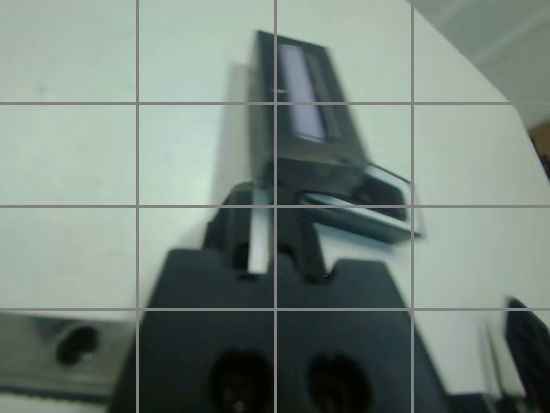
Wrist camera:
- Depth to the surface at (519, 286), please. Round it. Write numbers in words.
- Twenty-nine centimetres.
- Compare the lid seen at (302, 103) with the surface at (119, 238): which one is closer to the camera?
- The surface at (119, 238).
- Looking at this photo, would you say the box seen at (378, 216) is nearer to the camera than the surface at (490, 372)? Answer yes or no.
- Yes.
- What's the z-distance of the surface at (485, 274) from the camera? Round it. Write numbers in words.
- Twenty-five centimetres.
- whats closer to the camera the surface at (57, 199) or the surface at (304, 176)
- The surface at (57, 199).
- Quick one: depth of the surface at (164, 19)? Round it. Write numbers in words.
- Sixteen centimetres.
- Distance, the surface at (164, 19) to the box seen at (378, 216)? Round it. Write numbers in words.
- Eighteen centimetres.
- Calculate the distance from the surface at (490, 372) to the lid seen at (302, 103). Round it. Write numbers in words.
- Twenty-seven centimetres.
